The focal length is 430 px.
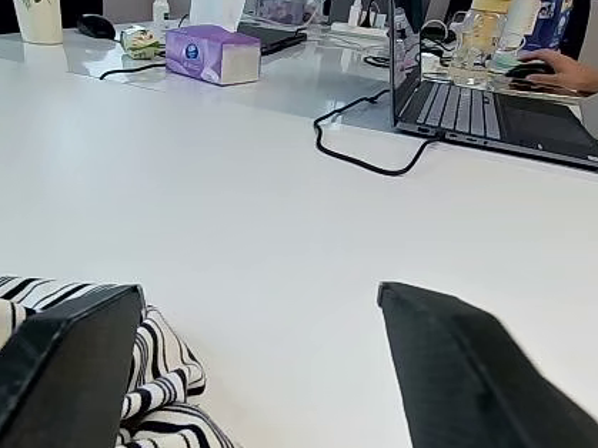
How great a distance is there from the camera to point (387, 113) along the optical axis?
0.632 meters

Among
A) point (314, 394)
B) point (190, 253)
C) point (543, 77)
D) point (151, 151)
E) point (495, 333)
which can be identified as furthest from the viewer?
point (543, 77)

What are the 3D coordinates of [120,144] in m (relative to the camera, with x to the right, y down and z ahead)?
(-0.173, -0.076, 0.418)

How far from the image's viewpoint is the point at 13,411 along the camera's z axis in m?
0.052

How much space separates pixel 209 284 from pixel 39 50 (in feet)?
2.231

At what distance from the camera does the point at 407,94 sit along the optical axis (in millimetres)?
651

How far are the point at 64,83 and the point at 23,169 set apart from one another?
10.94 inches

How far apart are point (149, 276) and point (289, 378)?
0.354 feet

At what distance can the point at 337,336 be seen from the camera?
0.228m

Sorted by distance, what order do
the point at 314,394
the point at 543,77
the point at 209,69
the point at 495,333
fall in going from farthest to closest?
the point at 543,77 → the point at 209,69 → the point at 314,394 → the point at 495,333

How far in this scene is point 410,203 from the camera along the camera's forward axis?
388 millimetres

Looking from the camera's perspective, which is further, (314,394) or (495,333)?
(314,394)

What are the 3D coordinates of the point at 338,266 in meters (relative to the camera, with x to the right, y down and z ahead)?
(0.026, 0.028, 0.287)

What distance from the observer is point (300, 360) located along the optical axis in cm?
20.9

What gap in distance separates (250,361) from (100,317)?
136 mm

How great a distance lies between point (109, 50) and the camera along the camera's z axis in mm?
780

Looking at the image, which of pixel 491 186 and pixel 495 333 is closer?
pixel 495 333

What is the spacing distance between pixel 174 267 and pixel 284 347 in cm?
9.0

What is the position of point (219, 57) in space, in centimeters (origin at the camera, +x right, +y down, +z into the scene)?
(-11.7, -23.9, 64.7)

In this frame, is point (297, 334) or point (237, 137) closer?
point (297, 334)

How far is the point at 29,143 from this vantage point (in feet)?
1.292

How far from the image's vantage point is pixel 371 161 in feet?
1.518

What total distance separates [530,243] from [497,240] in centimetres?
2.6
